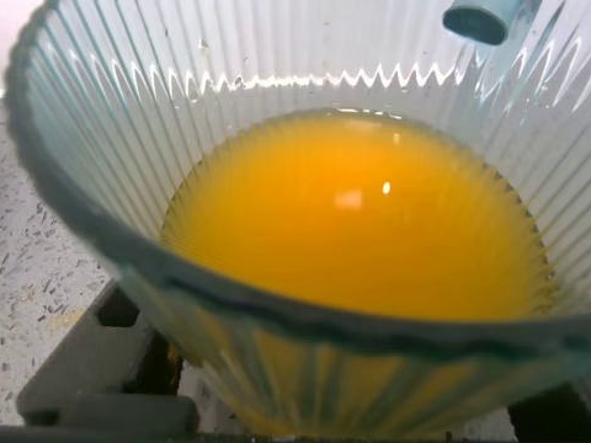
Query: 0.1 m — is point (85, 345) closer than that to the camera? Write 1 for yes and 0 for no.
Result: 1
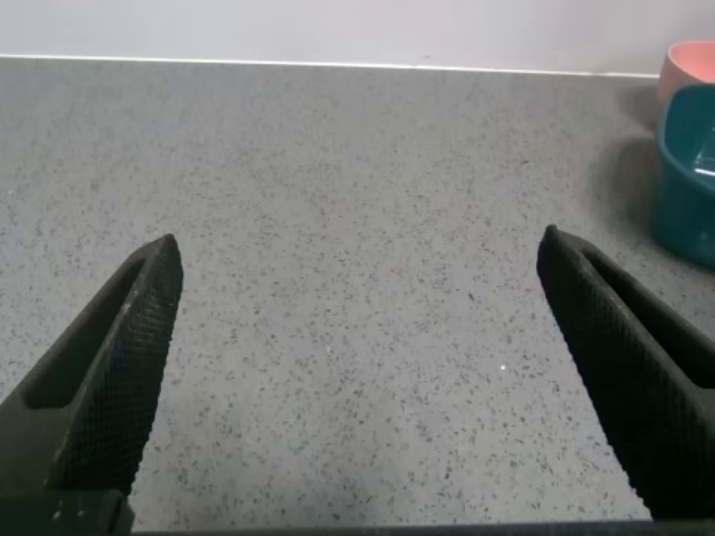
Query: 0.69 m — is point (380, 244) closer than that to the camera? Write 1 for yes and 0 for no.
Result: 1
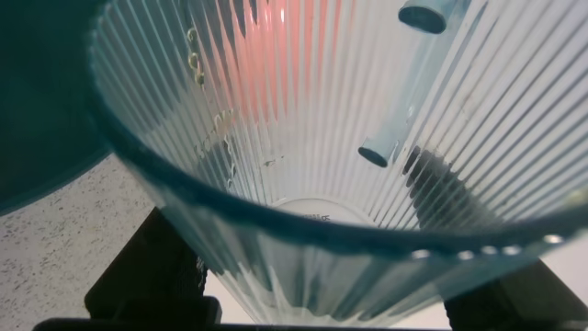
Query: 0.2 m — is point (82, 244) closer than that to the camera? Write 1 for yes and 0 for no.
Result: 0
